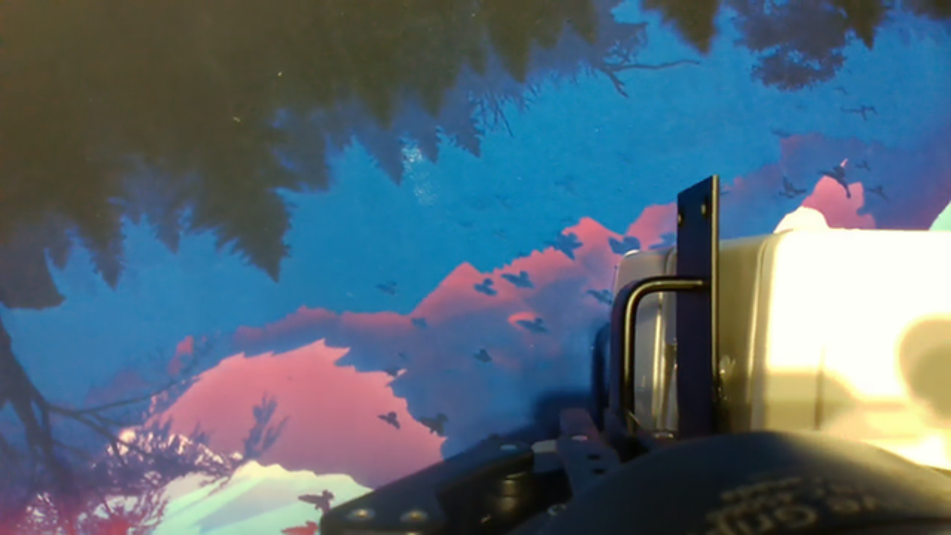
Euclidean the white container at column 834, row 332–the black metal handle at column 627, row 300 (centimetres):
6.1
